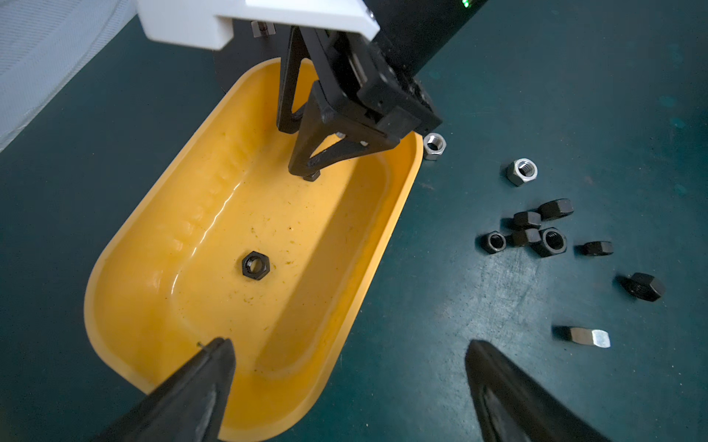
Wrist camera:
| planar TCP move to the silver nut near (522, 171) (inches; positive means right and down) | (+7.1, -0.3) |
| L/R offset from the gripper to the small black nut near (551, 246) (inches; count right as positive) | +7.5 |
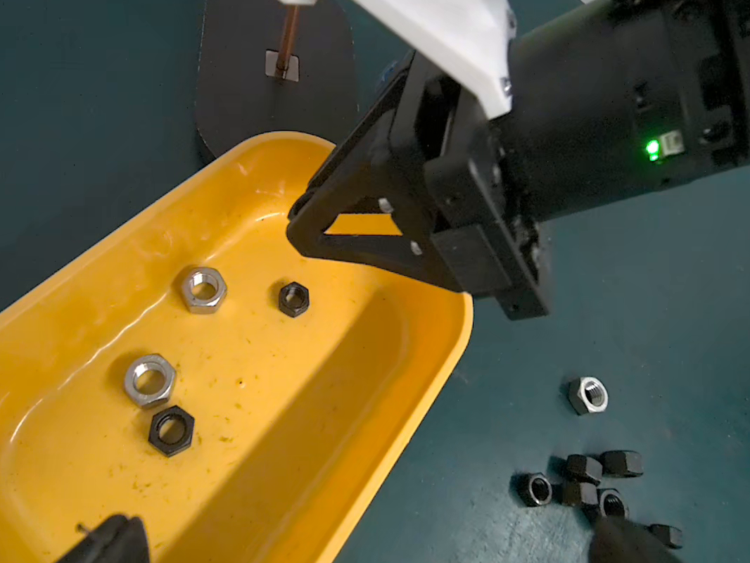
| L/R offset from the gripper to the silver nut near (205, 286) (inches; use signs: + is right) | -3.9 |
